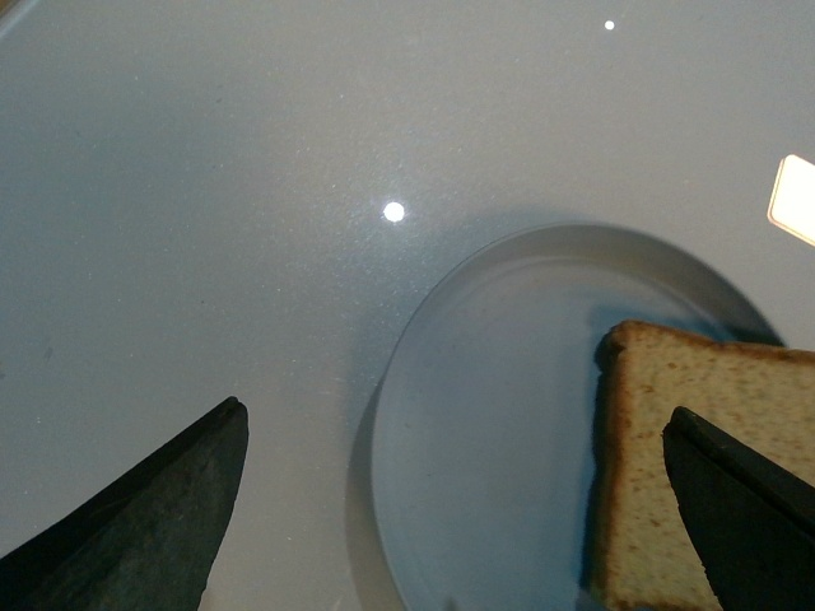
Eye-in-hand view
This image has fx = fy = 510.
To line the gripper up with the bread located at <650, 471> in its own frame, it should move 8.5 centimeters to the right and 8.2 centimeters down.
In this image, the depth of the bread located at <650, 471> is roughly 19.5 centimeters.
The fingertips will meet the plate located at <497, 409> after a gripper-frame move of 2.9 centimeters to the right, 7.3 centimeters down and 8.7 centimeters forward.
